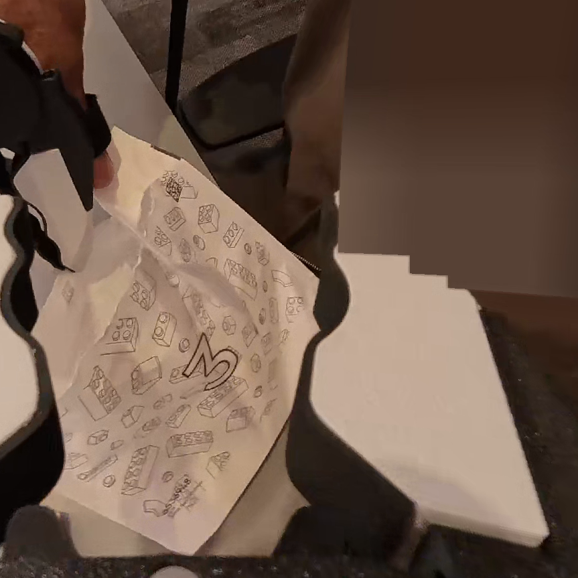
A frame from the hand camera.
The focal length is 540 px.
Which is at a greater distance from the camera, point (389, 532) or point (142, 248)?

point (142, 248)

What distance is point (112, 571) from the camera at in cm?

~5 cm

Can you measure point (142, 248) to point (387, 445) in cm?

~23 cm

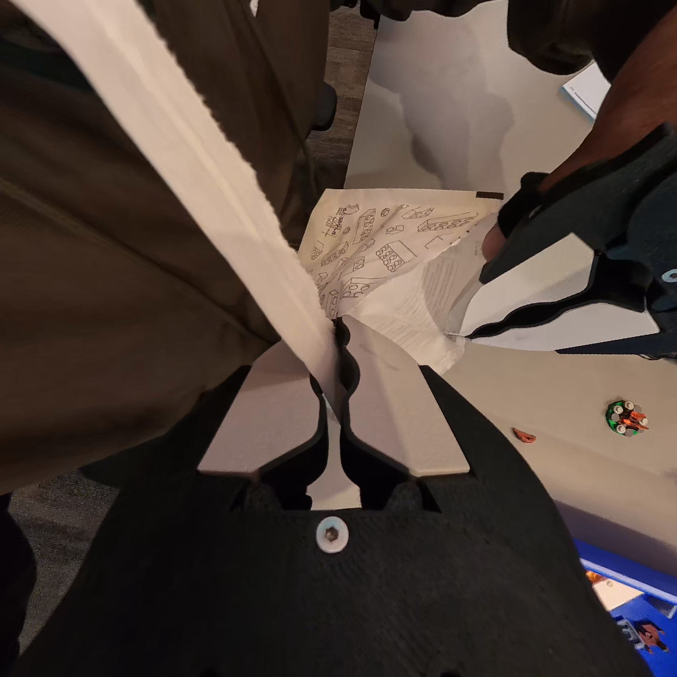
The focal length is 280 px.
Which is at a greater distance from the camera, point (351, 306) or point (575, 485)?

point (575, 485)

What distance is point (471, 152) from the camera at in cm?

~32 cm

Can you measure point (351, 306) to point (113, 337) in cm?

~12 cm

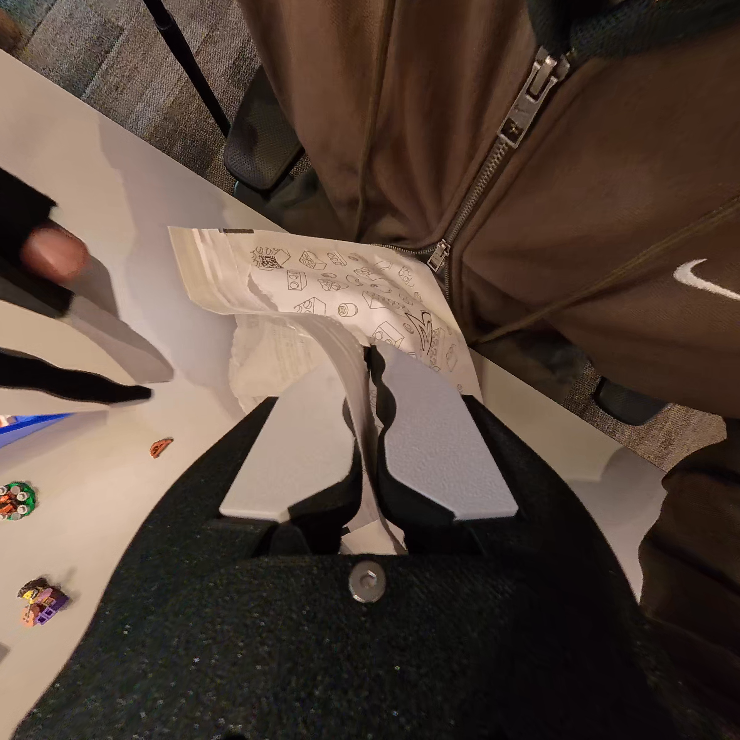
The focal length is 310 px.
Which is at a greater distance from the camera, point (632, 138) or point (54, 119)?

point (54, 119)

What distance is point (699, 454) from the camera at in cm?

~20 cm

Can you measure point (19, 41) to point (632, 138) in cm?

~198 cm

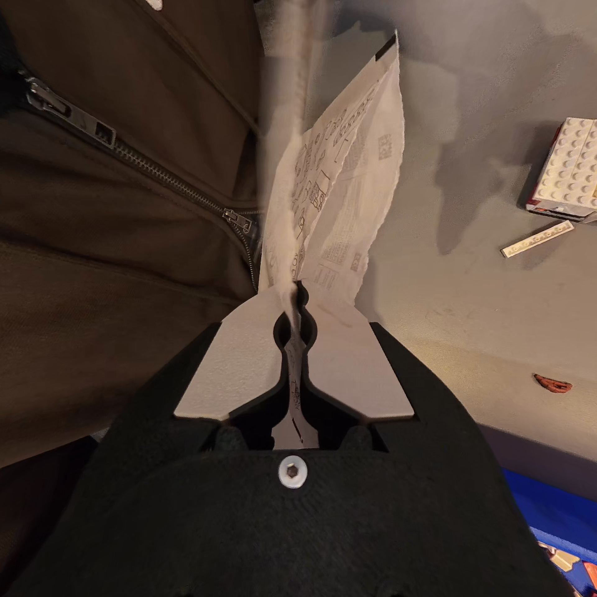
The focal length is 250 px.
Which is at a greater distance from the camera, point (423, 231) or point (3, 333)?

point (423, 231)

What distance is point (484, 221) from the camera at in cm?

~22 cm

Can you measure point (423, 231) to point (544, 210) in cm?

~9 cm

